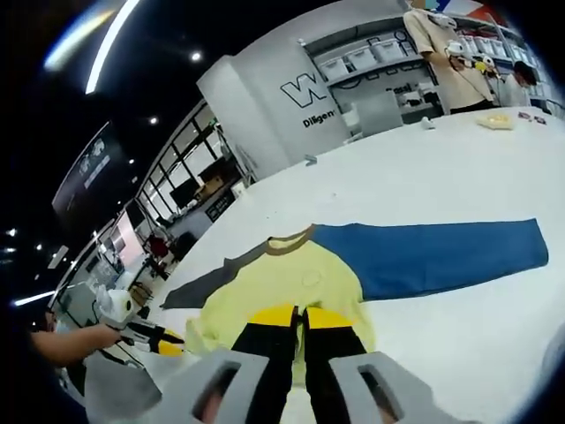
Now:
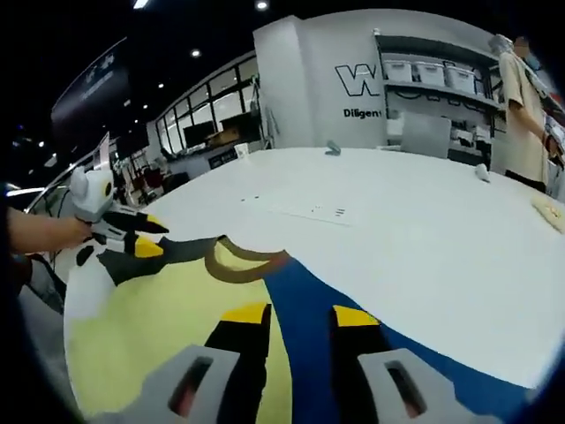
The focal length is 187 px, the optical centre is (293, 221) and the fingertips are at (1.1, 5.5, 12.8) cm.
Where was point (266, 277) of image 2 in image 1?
[310, 238]
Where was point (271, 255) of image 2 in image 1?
[305, 230]
